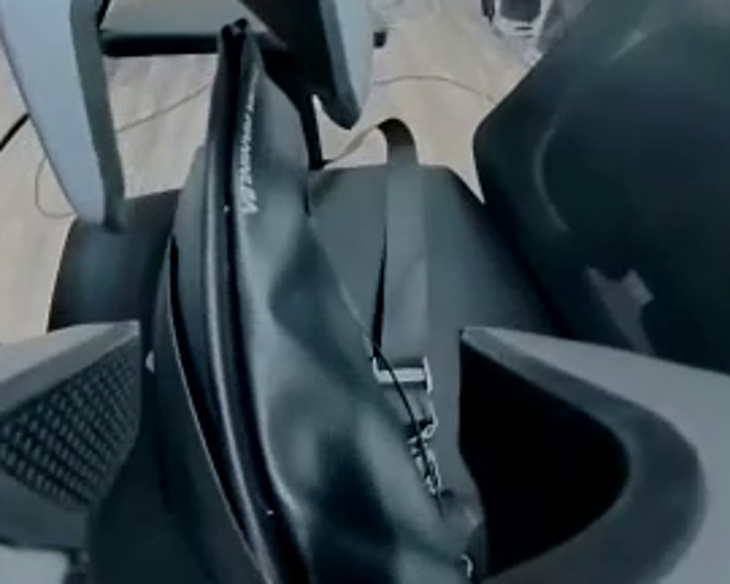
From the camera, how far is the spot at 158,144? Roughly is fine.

107 centimeters

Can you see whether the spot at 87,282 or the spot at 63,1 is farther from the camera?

the spot at 87,282

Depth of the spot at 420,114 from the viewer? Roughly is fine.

116 centimeters

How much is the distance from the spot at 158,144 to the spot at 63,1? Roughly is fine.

117 centimeters

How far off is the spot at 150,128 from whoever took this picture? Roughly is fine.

109 centimeters

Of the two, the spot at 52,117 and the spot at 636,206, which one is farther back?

the spot at 636,206

